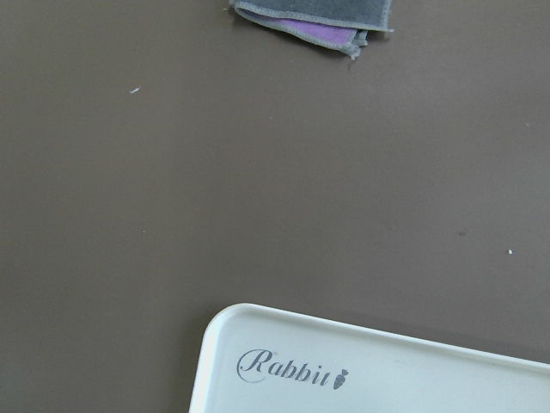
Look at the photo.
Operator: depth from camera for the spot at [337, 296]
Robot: ~320 millimetres
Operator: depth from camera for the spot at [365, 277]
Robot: ~319 millimetres
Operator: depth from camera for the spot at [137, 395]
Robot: ~329 millimetres
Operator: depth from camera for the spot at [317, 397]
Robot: ~312 millimetres
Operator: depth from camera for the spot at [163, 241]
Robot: ~340 millimetres
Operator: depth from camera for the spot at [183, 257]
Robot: ~336 millimetres
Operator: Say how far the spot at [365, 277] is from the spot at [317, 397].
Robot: ~101 millimetres
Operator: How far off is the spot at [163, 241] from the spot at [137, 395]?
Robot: ~129 millimetres
